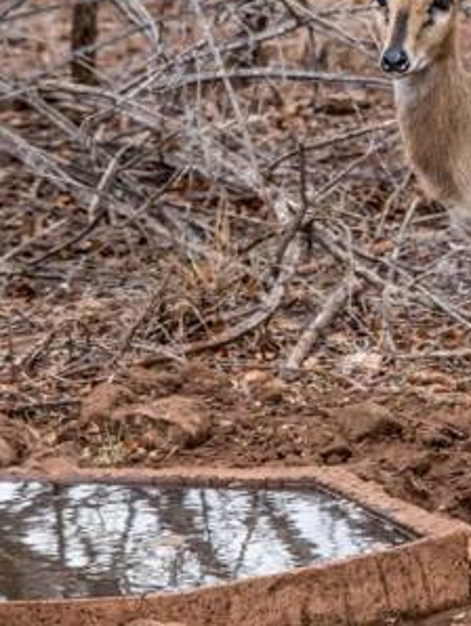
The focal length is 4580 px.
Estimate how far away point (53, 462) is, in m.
13.328
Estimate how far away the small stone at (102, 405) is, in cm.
1489.1
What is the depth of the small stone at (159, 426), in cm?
1456.2
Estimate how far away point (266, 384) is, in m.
15.691
